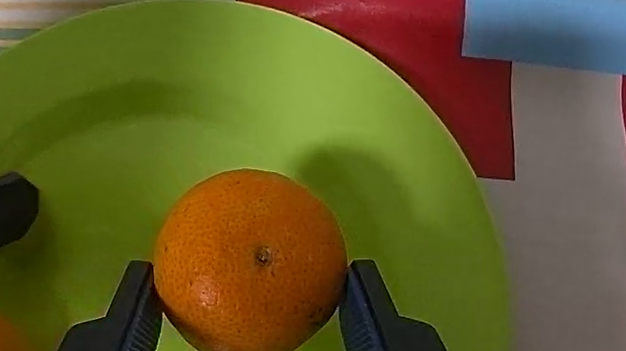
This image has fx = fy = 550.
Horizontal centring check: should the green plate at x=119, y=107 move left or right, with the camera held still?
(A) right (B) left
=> (A) right
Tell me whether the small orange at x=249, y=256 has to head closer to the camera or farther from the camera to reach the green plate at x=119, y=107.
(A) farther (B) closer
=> (A) farther
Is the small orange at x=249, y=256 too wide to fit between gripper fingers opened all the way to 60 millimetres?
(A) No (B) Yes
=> (A) No
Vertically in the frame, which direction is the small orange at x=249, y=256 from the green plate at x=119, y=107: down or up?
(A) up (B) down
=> (B) down
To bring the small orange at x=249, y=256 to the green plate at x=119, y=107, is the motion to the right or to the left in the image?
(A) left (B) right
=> (A) left
